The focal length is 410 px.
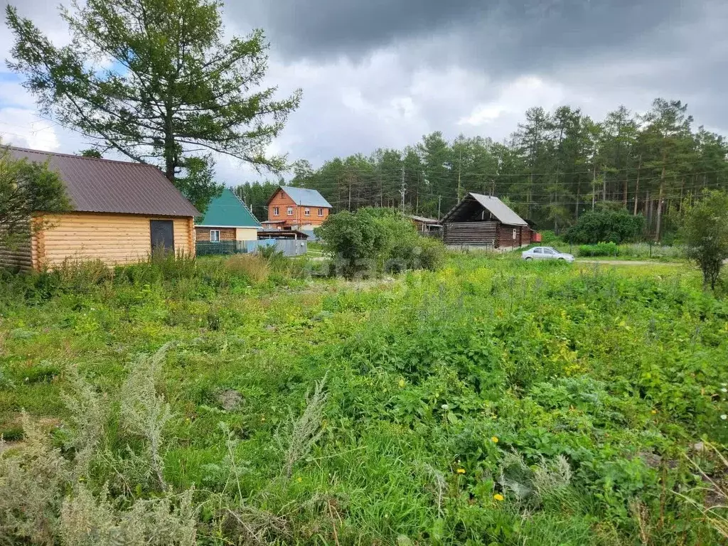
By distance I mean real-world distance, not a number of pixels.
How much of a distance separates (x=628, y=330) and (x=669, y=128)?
5110 cm

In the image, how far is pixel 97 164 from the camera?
54.7 feet

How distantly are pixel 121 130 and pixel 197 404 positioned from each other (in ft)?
62.8

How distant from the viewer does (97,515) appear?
1883 millimetres

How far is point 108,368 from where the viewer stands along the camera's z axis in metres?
5.31

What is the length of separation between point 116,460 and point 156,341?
4.16 m

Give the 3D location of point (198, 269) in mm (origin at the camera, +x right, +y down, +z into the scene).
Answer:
(-5378, -127, 13312)

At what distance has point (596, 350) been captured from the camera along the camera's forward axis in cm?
539

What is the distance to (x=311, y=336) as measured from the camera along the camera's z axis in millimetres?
7152

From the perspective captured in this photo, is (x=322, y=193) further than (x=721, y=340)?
Yes

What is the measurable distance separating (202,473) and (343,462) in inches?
39.9

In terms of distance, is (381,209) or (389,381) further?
(381,209)

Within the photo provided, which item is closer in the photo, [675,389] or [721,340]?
[675,389]

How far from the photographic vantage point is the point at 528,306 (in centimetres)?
720

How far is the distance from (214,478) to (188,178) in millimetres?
20143

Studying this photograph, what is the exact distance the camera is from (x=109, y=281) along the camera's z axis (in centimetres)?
1077

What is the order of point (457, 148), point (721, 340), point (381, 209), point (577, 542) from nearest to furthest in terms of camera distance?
1. point (577, 542)
2. point (721, 340)
3. point (381, 209)
4. point (457, 148)

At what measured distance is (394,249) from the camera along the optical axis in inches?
728

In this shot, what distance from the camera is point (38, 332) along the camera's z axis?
7.08m

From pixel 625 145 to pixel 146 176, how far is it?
51720 mm

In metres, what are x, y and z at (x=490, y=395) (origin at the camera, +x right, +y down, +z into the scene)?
(1.27, 1.23, 4.11)

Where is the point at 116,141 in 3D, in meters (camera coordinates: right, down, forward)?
(-11.64, -6.16, 19.22)

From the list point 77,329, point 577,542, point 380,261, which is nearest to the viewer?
point 577,542
